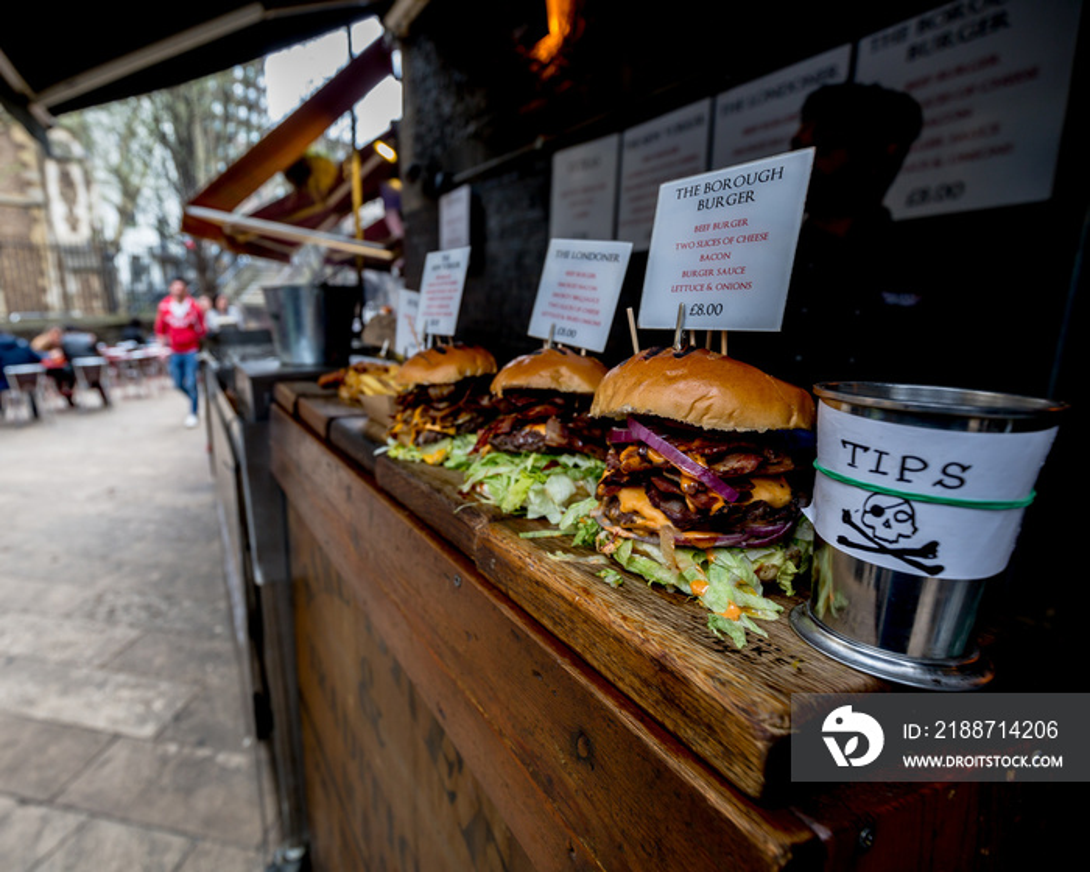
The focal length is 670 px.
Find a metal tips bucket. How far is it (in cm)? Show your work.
Pixel: (916, 522)
Edge pixels: (875, 675), (953, 388)
Apparent span = sqrt((953 - 875)^2 + (675 - 388)^2) = 297 px
Actual span: about 12.8 cm
Depth = focal length * actual span / apparent span = 670 * 12.8 / 297 = 28.9 cm
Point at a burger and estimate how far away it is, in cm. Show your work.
Pixel: (706, 481)
Edge pixels: (668, 348), (743, 643)
Apparent span = sqrt((743 - 668)^2 + (643 - 348)^2) = 304 px
Actual span: about 17.2 cm
Depth = focal length * actual span / apparent span = 670 * 17.2 / 304 = 37.9 cm
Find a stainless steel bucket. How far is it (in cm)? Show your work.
Pixel: (907, 597)
Edge pixels: (882, 675), (938, 388)
Apparent span = sqrt((938 - 882)^2 + (675 - 388)^2) = 292 px
Actual span: about 13.0 cm
Depth = focal length * actual span / apparent span = 670 * 13.0 / 292 = 29.8 cm
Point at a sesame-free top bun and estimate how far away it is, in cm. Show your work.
Pixel: (703, 393)
Edge pixels: (601, 380), (813, 405)
Apparent span = sqrt((813 - 601)^2 + (405 - 380)^2) = 213 px
Actual span: about 12.0 cm
Depth = focal length * actual span / apparent span = 670 * 12.0 / 213 = 37.7 cm
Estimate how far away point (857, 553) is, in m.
0.302
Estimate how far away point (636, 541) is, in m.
0.393
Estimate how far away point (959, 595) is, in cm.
28.9
